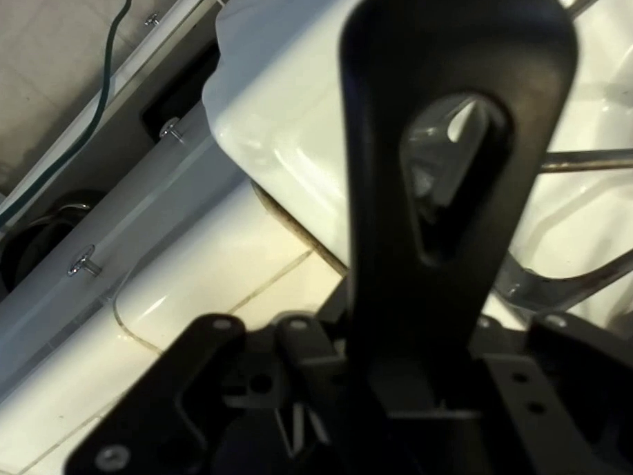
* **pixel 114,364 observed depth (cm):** 26.9
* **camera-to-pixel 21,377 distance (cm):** 30.1
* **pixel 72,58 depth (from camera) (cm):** 105.6
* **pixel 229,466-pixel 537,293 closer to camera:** pixel 229,466
